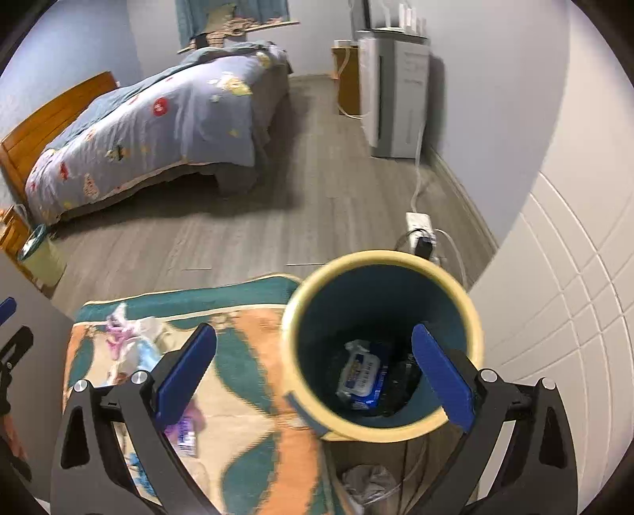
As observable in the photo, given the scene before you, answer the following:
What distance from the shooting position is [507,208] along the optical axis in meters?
0.493

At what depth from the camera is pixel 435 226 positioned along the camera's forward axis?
2.356 ft

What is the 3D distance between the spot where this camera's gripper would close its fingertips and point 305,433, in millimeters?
187

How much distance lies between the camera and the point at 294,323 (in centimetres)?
28.9

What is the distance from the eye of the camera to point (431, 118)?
852mm

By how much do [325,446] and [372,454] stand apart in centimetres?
22.2

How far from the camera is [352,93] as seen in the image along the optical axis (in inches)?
50.02

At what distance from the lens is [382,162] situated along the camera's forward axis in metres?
0.984

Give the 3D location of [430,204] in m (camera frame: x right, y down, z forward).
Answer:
(0.415, -0.199, 0.788)

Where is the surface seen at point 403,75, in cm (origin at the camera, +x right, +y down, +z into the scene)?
(34.8, -71.6, 69.5)

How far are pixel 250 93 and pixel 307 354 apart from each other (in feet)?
2.399

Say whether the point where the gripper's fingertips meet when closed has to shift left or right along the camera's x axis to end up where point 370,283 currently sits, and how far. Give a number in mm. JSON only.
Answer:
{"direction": "right", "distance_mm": 84}

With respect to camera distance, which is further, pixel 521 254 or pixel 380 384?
pixel 380 384

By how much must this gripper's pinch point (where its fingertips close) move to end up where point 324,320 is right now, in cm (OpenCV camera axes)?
(1.5, 5.7, 23.9)

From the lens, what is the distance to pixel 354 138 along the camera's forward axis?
1.161m

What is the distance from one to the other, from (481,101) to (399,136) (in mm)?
460

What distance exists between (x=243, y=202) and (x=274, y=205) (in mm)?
132

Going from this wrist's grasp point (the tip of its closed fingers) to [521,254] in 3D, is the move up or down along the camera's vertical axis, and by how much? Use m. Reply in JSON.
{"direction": "up", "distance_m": 0.045}

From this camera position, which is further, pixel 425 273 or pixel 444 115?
pixel 444 115

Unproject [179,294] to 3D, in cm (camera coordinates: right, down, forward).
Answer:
(-21.5, 5.5, 34.4)

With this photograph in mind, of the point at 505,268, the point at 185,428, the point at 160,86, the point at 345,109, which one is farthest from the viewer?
the point at 345,109

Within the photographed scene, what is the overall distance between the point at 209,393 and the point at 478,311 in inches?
21.58

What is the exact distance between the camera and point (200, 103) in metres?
0.600

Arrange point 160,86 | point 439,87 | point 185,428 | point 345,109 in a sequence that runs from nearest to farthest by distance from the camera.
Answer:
1. point 185,428
2. point 160,86
3. point 439,87
4. point 345,109

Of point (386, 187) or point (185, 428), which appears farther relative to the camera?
point (386, 187)

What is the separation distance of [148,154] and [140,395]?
97.9 centimetres

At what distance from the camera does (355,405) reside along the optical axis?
1.309 feet
